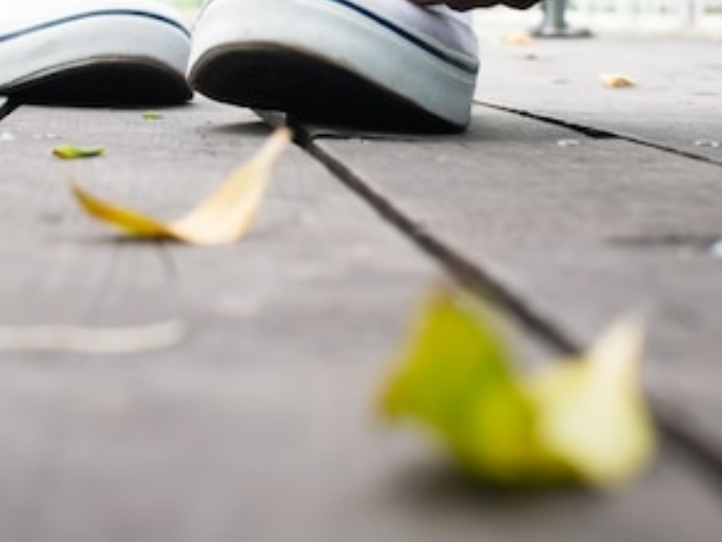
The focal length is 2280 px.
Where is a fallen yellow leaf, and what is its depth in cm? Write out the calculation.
Location: (523, 404)
Edges: (398, 367), (654, 438)
Span in the image = √((654 − 398)² + (438 − 367)²) = 266 px
Real span ≈ 5.3 cm
Depth = focal length × real span / span in the image = 2280 × 5.3 / 266 = 45.4 cm
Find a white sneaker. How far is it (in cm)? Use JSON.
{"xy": [332, 32], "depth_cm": 84.3}
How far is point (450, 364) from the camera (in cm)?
45.2
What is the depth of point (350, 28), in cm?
84.6
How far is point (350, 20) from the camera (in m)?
0.848
